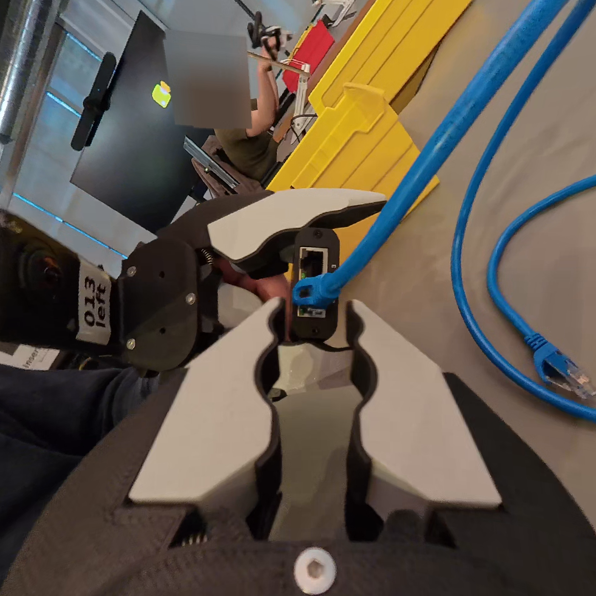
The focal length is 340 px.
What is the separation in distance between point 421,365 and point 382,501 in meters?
0.040

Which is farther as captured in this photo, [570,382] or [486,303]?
[486,303]

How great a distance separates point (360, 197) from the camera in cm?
16.9

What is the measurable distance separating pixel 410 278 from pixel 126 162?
3.983 metres

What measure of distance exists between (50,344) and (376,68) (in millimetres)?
669

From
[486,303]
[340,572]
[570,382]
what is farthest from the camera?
[486,303]

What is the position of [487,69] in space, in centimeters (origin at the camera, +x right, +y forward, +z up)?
(3.8, 7.2, 4.4)

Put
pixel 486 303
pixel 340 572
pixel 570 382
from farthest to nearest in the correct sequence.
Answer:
pixel 486 303 → pixel 570 382 → pixel 340 572

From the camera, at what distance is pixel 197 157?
181.5 centimetres

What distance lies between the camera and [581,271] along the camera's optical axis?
0.183 meters

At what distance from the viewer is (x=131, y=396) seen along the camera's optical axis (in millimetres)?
378

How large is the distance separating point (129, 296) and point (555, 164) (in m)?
0.292

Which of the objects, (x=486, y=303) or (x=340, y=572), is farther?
(x=486, y=303)

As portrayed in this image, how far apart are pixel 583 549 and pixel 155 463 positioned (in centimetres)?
7.8

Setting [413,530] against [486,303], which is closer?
[413,530]

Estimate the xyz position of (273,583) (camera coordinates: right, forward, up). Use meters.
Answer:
(-0.003, 0.044, -0.040)

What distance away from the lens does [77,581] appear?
1.91 inches

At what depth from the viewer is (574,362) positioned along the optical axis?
0.520 feet

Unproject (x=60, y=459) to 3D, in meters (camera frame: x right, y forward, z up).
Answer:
(-0.238, 0.340, -0.166)

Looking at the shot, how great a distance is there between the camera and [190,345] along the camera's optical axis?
175 mm

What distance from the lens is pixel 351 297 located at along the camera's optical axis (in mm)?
370

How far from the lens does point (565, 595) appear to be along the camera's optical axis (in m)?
0.044

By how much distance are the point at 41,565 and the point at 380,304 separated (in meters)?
0.296
